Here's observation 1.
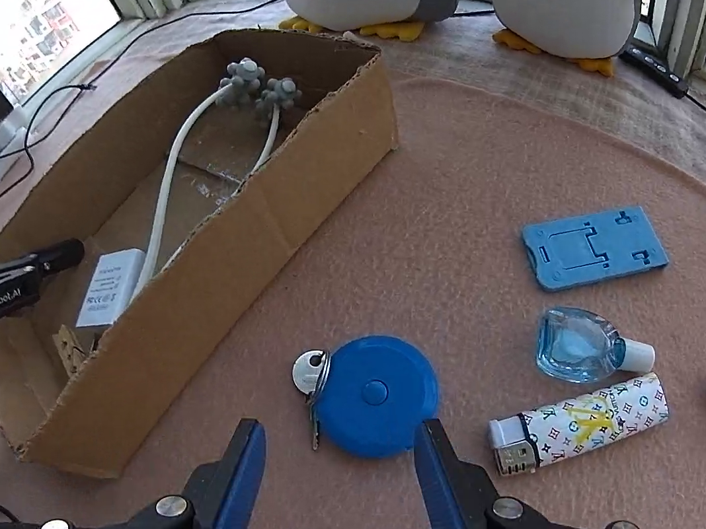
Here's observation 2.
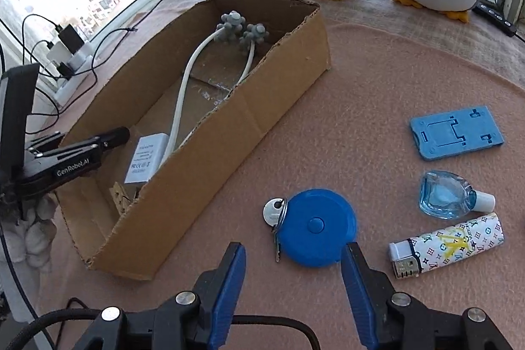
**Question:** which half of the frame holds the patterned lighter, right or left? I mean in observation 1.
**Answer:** right

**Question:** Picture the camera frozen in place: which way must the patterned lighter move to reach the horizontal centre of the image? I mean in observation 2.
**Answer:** left

